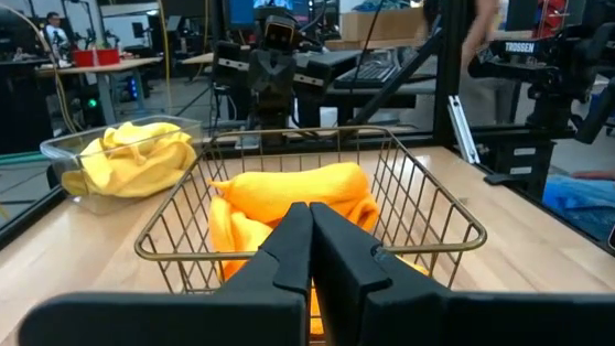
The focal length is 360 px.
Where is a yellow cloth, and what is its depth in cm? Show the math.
Pixel: (137, 163)
Edges: (81, 159), (194, 159)
Size in pixels = 194 − 81 = 113 px
True size ≈ 19.0 cm
Distance = focal length × true size / size in pixels = 360 × 19.0 / 113 = 60.5 cm
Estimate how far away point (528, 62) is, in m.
0.798
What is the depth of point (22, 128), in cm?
425.1
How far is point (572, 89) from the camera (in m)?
0.740
